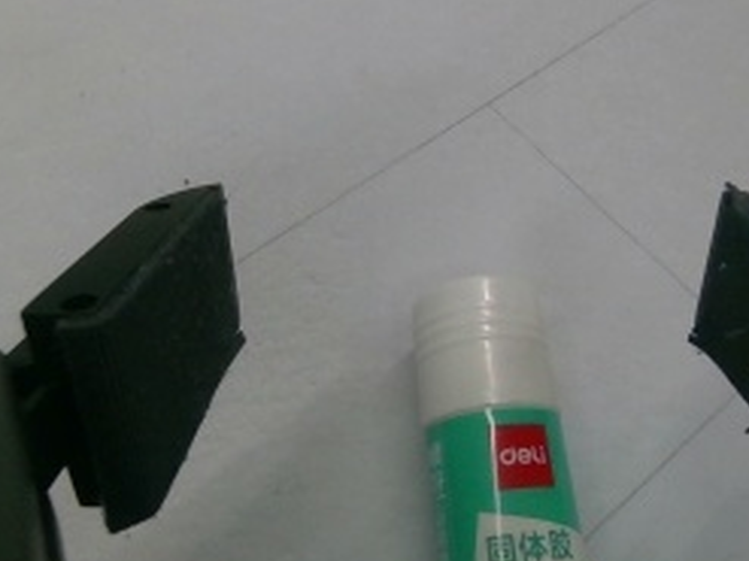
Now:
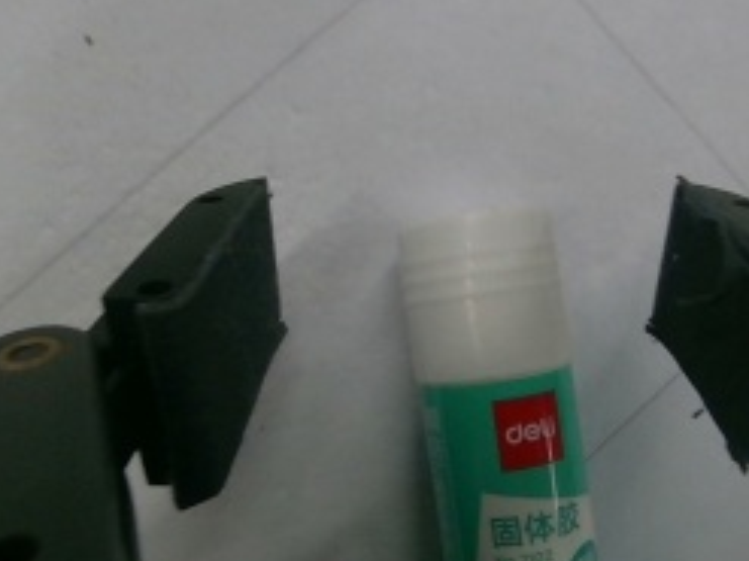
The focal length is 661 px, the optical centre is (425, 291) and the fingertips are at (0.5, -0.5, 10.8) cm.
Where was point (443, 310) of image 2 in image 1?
[443, 355]
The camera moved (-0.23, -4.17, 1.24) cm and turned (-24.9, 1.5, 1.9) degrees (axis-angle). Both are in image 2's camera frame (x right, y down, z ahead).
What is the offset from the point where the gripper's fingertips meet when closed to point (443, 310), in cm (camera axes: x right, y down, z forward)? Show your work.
Same point in image 1: (443, 355)
Lens distortion: small
With the camera's turn undone = (443, 355) rotated by (24.9, -1.5, -1.9) degrees = (423, 58)
Disparity in y = 58 - 310 = -252 px
Pixels from centre = 58 - 291 = -233 px
Depth = (focal length · move down - pixels from centre · move ahead) / disparity = (661 · (-4.17) - (-233) · 1.24) / (-252) = (-2756.37 - (-288.92)) / (-252) = -2467.45 / (-252) = 9.8 cm
Right of the camera = (x - centre x) · depth / focal length = (443 - 425) · 9.8 / 661 = 0.3 cm
Down from the camera = (y - centre y) · depth / focal length = (310 - 291) · 9.8 / 661 = 0.3 cm
From the fingertips = (right, down, depth) - fingertips = (0.3, 0.3, 9.8) - (0.5, -0.5, 10.8) = (-0.2, 0.8, -1.0) cm
Would closing now pinch that exact spot? yes
